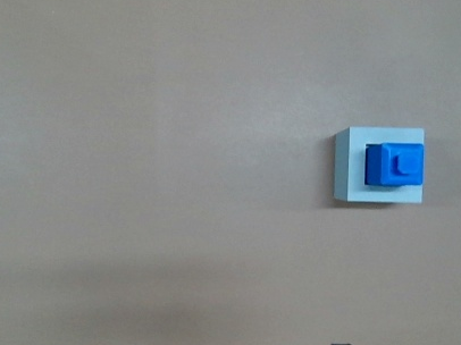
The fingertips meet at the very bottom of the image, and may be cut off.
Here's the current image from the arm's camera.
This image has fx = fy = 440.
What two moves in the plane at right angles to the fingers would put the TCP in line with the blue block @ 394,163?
right by 18.2 cm, then up by 4.3 cm
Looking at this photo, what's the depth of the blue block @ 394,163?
approximately 46.9 cm
